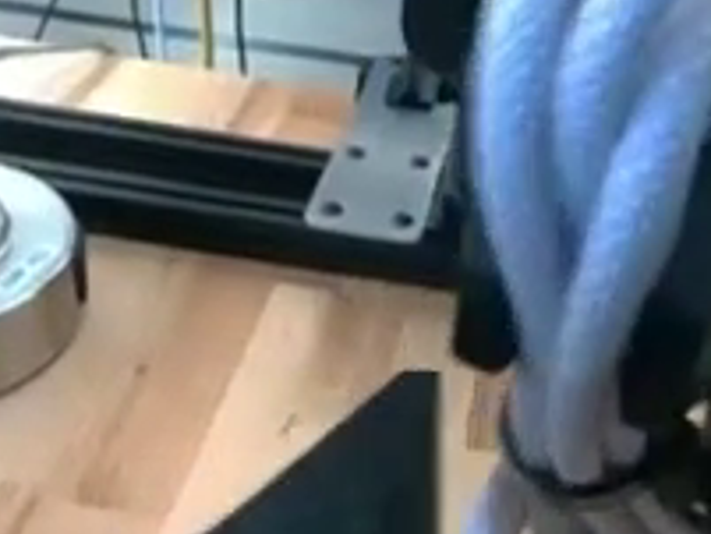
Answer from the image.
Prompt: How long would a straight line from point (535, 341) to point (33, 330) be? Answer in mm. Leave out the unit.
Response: 353

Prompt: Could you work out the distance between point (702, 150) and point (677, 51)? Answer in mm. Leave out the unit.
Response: 8

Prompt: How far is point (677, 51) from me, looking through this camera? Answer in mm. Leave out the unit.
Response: 80

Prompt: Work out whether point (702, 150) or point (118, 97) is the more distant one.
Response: point (118, 97)

